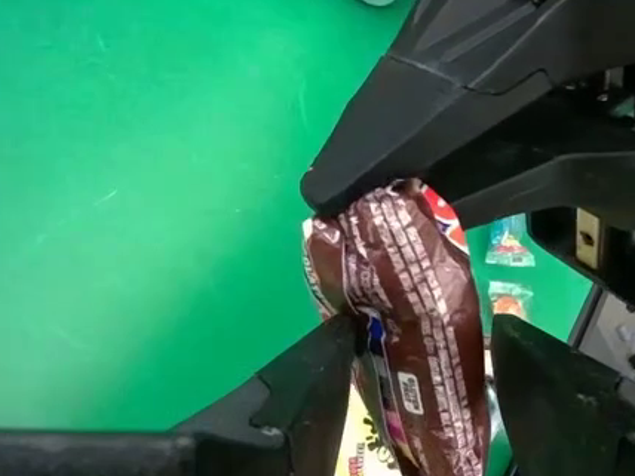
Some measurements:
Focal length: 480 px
true distance point (126, 331) to point (610, 137) - 23.0 cm
true distance point (46, 11) to point (107, 135) - 8.0 cm
true distance point (284, 233) to point (318, 217) - 19.8 cm
point (107, 135) depth from viewpoint - 27.8 cm
point (64, 175) distance to camera - 26.3 cm
point (318, 217) z distance from camera - 10.2 cm
point (284, 233) depth from viewpoint - 30.0 cm
